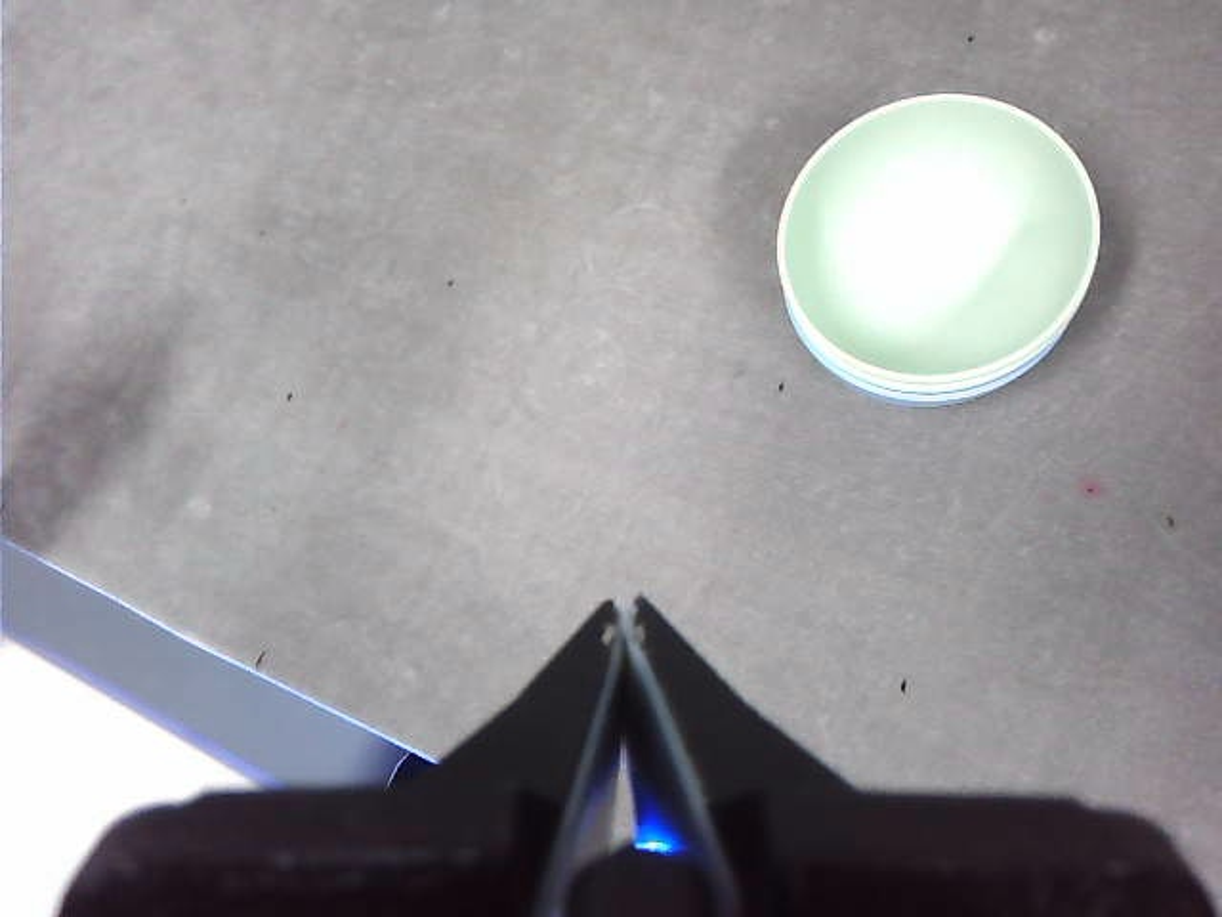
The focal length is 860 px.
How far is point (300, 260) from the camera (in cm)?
55.9
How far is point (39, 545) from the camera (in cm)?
54.4
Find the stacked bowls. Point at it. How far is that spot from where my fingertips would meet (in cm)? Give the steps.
Where the fingertips would meet: pixel (625, 621), depth: about 13.4 cm
Stacked bowls: pixel (940, 251), depth: about 44.0 cm
Forward = object depth - fingertip depth = 44.0 - 13.4 = 30.6 cm
Right of the fingertips: about 16.0 cm
Down from the fingertips: about -13.0 cm
Total distance = sqrt(forward^2 + right^2 + down^2) = sqrt(30.6^2 + 16.0^2 + (-13.0)^2) = 36.9 cm
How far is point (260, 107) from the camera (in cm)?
60.2
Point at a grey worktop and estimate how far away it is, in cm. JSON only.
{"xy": [382, 383], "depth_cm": 52.3}
